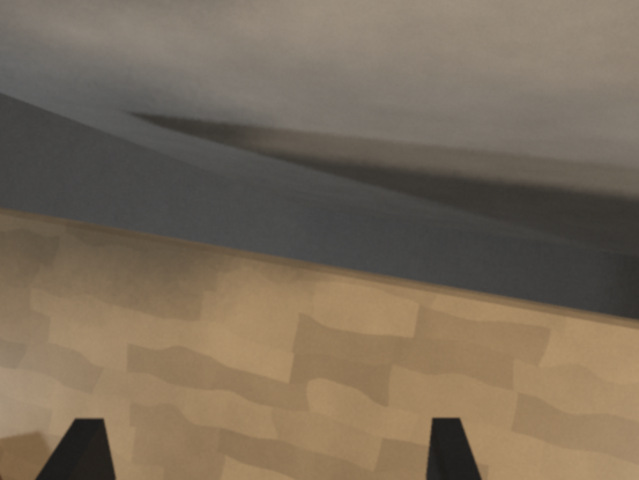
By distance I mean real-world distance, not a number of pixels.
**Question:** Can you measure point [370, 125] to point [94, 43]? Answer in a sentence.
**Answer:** It's about 0.124 m.

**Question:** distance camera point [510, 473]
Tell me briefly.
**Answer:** 0.172 m, roughly.

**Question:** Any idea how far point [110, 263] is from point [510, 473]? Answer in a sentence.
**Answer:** The distance is about 0.176 m.

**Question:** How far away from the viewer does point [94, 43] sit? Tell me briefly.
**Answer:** 0.199 m.

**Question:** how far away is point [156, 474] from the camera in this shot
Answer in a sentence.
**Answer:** It's roughly 0.209 m from the lens.

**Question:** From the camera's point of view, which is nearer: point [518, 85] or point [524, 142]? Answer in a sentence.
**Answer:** The nearer one is point [518, 85].

